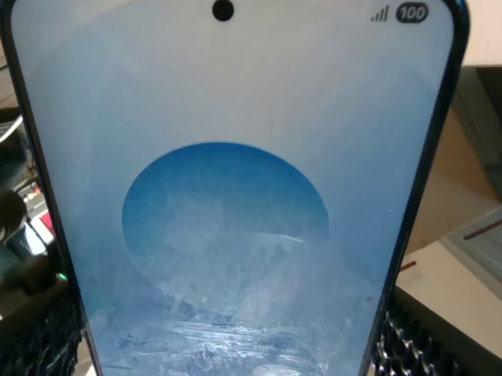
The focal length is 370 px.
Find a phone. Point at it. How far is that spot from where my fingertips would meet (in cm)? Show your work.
Where the fingertips would meet: pixel (227, 302), depth: about 9.5 cm
Phone: pixel (235, 95), depth: about 6.6 cm
Ahead = object depth - fingertip depth = 6.6 - 9.5 = -2.9 cm
Right of the fingertips: about 0.2 cm
Down from the fingertips: about -4.7 cm
Distance = sqrt(ahead^2 + right^2 + down^2) = sqrt((-2.9)^2 + 0.2^2 + (-4.7)^2) = 5.5 cm
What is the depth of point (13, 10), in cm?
6.2
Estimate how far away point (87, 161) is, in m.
0.073
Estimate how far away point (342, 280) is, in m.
0.083
